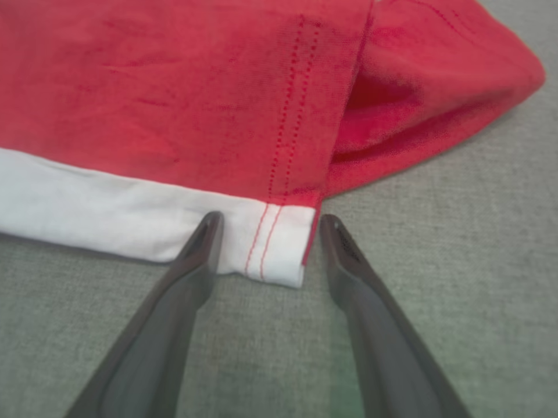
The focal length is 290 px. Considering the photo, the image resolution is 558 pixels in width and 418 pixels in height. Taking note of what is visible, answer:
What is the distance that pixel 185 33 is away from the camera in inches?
3.79

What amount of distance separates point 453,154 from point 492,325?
6.6cm

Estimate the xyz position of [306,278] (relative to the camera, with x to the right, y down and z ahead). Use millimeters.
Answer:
(9, 23, 95)

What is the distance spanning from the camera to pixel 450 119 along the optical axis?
0.347 ft

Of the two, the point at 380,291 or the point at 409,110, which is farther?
the point at 409,110

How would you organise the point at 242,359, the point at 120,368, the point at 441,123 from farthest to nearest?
the point at 441,123
the point at 242,359
the point at 120,368

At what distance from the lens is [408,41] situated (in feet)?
0.37

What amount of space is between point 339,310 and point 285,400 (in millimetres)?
30

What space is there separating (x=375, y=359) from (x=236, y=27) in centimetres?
10.3

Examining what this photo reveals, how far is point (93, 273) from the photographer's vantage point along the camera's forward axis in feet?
0.32

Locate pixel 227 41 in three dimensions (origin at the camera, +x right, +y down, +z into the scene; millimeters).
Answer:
(-17, -55, 91)

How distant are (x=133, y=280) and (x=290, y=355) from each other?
5.8 centimetres

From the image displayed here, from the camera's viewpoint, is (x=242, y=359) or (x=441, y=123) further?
(x=441, y=123)

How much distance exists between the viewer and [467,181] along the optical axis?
0.11m

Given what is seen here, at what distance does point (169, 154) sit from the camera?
0.10 m

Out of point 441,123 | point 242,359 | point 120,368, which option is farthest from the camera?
point 441,123

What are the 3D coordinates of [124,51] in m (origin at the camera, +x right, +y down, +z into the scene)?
(-0.056, -0.057, 0.100)

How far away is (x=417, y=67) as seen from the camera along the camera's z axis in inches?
3.64

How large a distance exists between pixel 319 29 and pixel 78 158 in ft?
0.31

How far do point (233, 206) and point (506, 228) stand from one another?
0.10 metres

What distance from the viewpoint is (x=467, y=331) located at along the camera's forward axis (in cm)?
8.6

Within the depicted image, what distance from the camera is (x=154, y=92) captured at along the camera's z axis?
0.10 m

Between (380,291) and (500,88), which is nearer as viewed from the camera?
(380,291)
